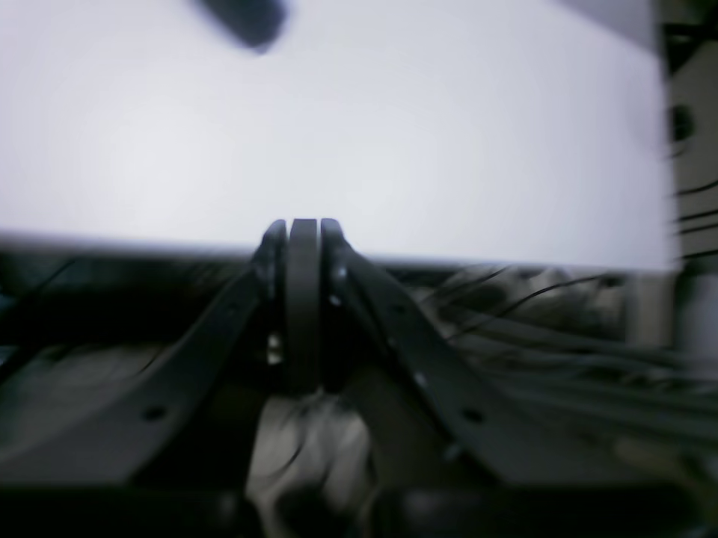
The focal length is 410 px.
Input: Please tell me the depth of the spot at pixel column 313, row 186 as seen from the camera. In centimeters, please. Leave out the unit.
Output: 19.6
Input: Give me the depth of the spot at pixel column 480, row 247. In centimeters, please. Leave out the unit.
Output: 25.1
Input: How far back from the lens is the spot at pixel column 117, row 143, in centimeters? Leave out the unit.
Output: 15.3
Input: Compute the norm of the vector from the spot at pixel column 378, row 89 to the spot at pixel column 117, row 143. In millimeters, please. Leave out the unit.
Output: 133
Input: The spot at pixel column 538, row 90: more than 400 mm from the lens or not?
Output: No
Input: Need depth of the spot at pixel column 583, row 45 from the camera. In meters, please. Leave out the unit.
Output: 0.325
